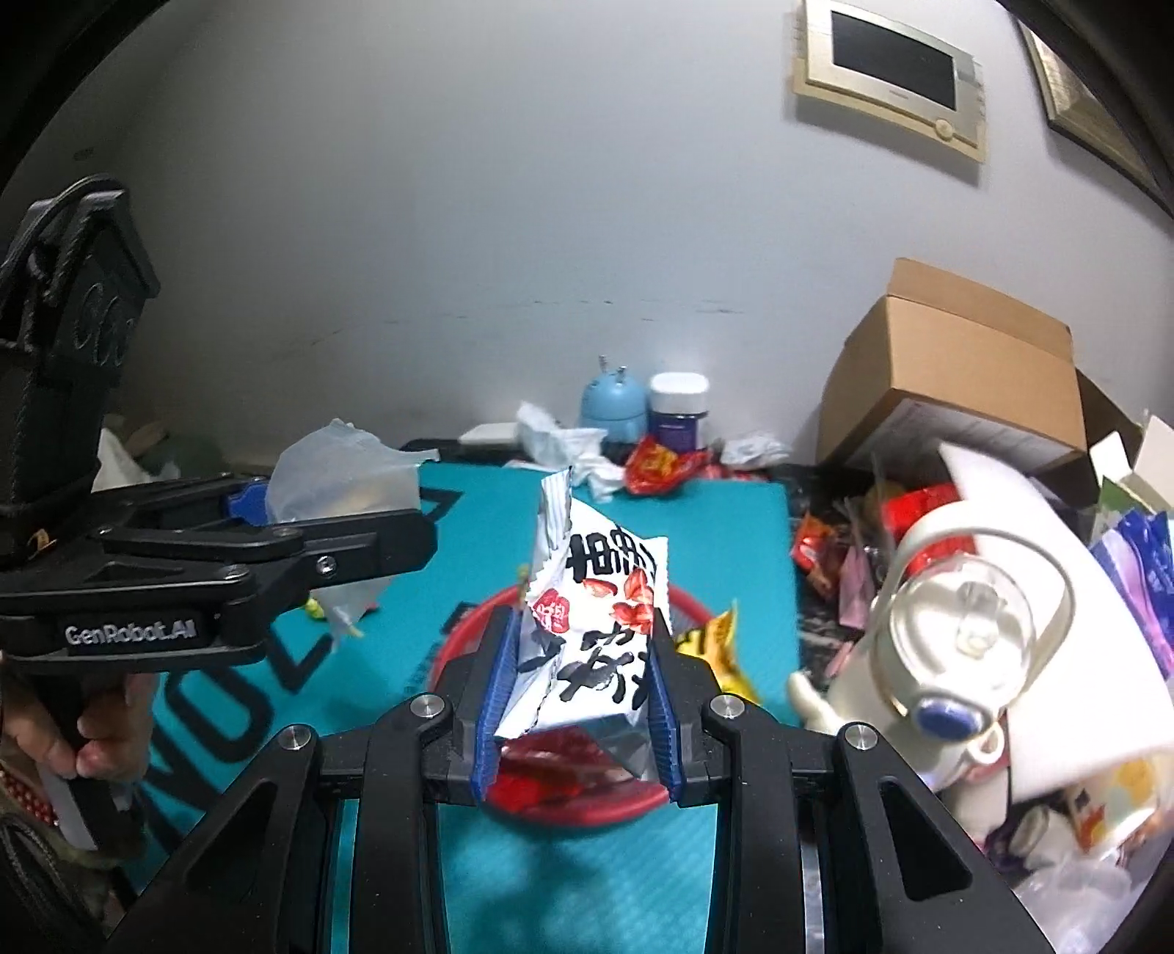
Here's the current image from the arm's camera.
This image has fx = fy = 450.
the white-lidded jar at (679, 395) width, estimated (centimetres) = 6.7
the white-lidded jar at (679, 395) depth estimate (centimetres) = 48.5
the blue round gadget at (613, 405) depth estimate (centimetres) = 50.9
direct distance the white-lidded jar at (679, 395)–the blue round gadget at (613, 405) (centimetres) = 7.6
